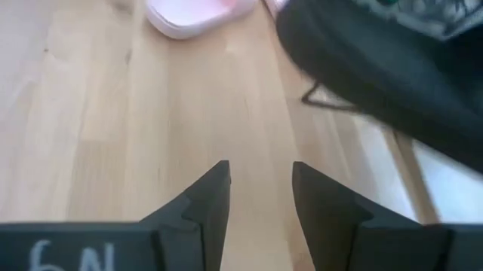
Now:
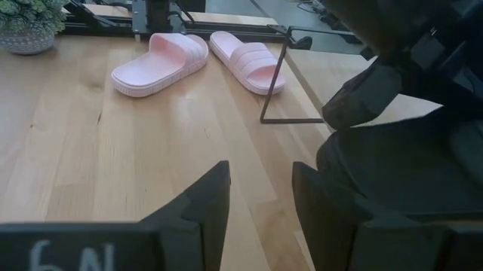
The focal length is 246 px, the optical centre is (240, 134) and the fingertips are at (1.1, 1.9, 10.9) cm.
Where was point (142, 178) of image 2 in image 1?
[176, 146]
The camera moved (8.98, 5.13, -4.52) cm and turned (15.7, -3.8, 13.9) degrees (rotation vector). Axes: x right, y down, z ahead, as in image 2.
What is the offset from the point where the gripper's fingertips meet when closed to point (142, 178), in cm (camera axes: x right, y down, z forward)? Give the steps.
In image 1: (176, 146)
Lens distortion: small
Without the rotation = (176, 146) rotated by (-15.7, 3.8, -13.9) degrees = (203, 229)
Disparity in x = 203 - 142 = 61 px
Pixels from centre = 203 - 240 = -37 px
Depth = (focal length × move right - pixels from centre × move ahead) / disparity = (246 × 8.98 - (-37) × (-4.52)) / 61 = (2209.08 - 167.24) / 61 = 2041.84 / 61 = 33.5 cm
Right of the camera = (x - centre x) × depth / focal length = (142 - 240) × 33.5 / 246 = -13.3 cm
Down from the camera = (y - centre y) × depth / focal length = (178 - 134) × 33.5 / 246 = 6.0 cm
From the fingertips = (right, down, depth) - fingertips = (-13.3, 6.0, 33.5) - (1.1, 1.9, 10.9) = (-14.4, 4.1, 22.6) cm
Between the fingers? no
